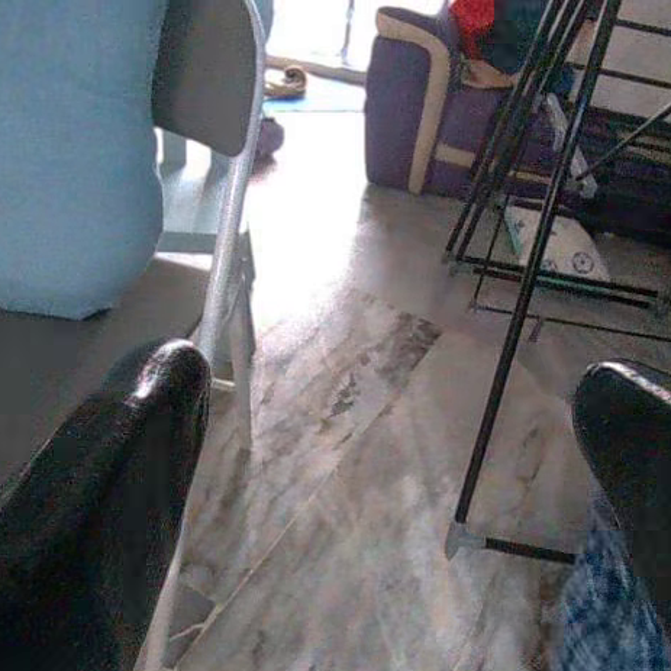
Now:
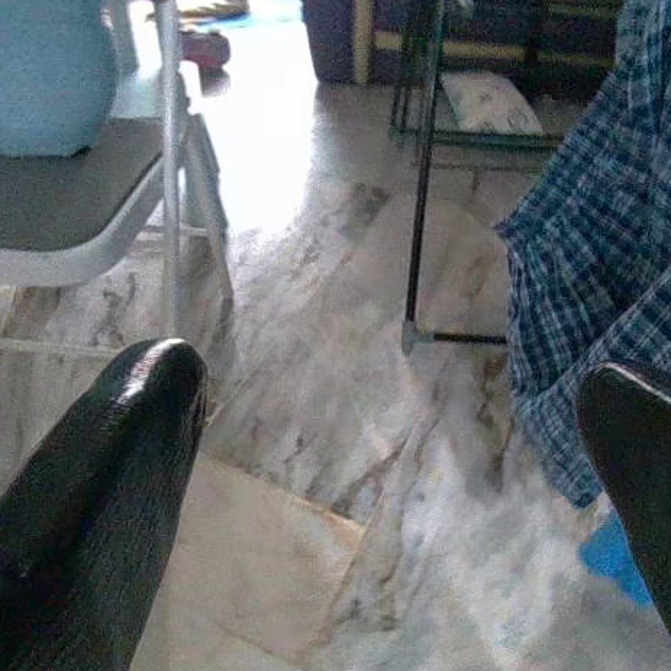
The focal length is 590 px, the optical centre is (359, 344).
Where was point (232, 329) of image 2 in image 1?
[245, 493]
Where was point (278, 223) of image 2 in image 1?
[312, 353]
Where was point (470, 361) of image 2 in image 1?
[523, 575]
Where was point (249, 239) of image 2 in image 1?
[278, 369]
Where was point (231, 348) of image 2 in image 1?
[240, 521]
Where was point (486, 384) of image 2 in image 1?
[541, 613]
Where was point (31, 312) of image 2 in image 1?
hidden
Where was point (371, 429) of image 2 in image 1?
[401, 667]
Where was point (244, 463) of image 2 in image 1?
out of view
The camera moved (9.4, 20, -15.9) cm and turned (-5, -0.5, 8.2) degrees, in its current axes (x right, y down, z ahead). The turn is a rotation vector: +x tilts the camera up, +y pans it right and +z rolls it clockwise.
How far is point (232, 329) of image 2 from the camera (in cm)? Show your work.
Same point in image 1: (245, 493)
Lens distortion: small
With the camera's turn undone = (245, 493) rotated by (5, 0.5, -8.2) degrees = (271, 453)
Shift in y = 453 - 329 = 124 px
Pixels from centre = 453 - 344 = 109 px
Depth = (focal length * move down - pixels from centre * move ahead) / shift = (590 * 20 - 109 * (-15.9)) / 124 = (11800 - (-1733.1)) / 124 = 13533.1 / 124 = 109.1 cm
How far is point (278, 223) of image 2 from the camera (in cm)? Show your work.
Same point in image 1: (312, 353)
Lens distortion: small
With the camera's turn undone = (312, 353) rotated by (5, 0.5, -8.2) degrees = (315, 308)
Shift in y = 308 - 223 = 85 px
Pixels from centre = 308 - 344 = -36 px
Depth = (focal length * move down - pixels from centre * move ahead) / shift = (590 * 20 - (-36) * (-15.9)) / 85 = (11800 - 572.4) / 85 = 11227.6 / 85 = 132.1 cm
